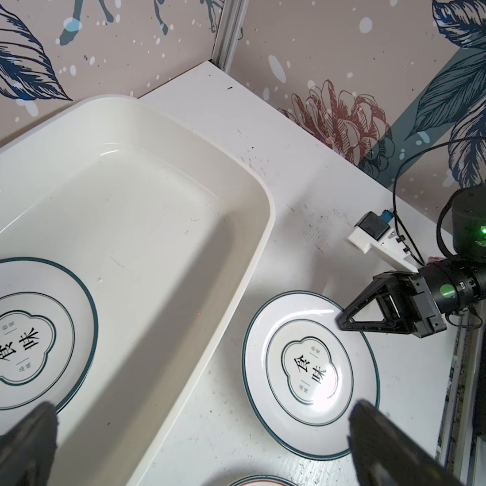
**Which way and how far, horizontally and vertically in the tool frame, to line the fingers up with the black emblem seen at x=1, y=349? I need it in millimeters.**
214 millimeters to the left, 153 millimeters down

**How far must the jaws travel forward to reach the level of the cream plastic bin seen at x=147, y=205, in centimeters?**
~39.1 centimeters

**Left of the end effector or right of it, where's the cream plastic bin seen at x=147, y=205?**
left

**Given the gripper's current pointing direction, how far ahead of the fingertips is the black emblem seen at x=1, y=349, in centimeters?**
~18.2 centimeters

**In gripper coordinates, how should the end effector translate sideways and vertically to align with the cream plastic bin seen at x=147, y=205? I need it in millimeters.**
82 millimeters to the left, 74 millimeters down

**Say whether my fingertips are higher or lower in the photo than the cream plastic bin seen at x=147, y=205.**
lower

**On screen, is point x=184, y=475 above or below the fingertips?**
below

